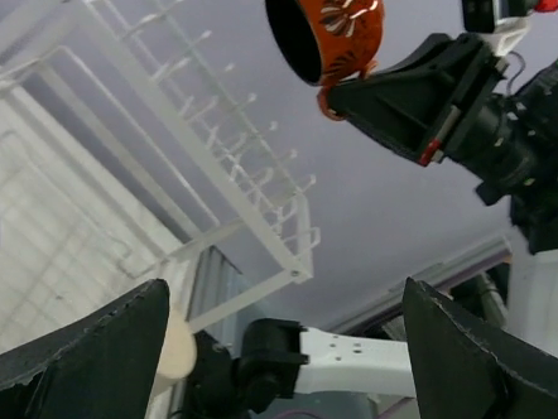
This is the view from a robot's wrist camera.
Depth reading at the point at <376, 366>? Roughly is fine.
0.54 m.
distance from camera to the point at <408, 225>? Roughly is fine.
0.83 m.
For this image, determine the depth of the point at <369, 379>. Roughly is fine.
0.54 m.
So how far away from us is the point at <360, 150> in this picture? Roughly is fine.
0.75 m.
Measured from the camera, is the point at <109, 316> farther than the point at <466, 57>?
No.
